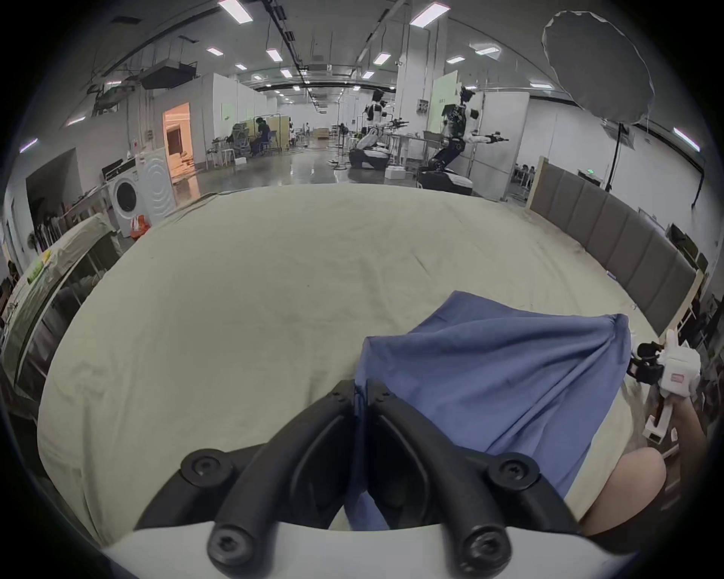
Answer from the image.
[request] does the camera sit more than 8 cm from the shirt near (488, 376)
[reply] yes
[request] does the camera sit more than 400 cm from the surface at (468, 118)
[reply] no
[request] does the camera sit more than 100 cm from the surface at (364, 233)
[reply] no
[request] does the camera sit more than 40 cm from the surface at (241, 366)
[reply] no
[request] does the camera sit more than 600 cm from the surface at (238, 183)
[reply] no
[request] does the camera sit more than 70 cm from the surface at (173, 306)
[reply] no
